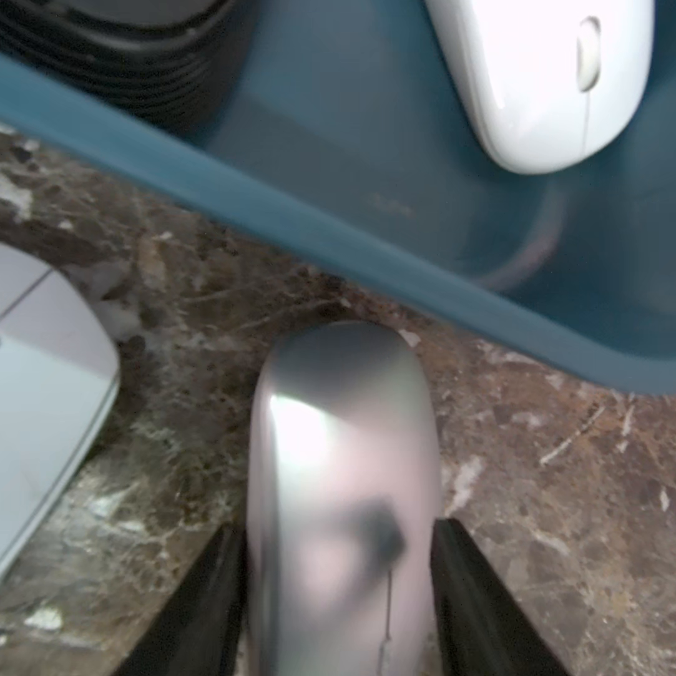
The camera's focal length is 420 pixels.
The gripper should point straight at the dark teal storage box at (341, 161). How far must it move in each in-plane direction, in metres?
right 0.001 metres, then up 0.069 metres

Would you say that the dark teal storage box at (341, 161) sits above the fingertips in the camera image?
yes

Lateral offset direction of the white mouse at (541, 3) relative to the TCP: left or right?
right

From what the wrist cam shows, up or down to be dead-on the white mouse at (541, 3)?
up

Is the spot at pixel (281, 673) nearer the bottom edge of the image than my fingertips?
yes

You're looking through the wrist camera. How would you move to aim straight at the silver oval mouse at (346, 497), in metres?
right 0.002 metres, then up 0.011 metres

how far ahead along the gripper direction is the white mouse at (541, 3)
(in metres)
0.062 metres

